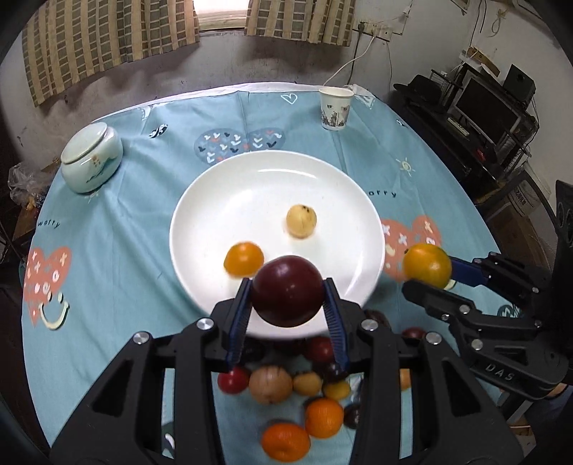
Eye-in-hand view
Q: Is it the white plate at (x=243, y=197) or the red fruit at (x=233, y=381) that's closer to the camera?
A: red fruit
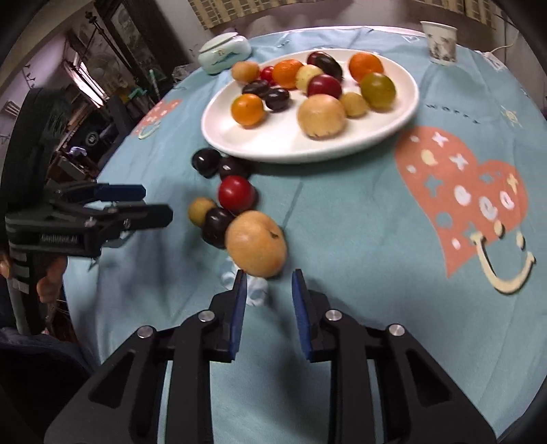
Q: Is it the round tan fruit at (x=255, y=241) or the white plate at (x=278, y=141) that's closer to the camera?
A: round tan fruit
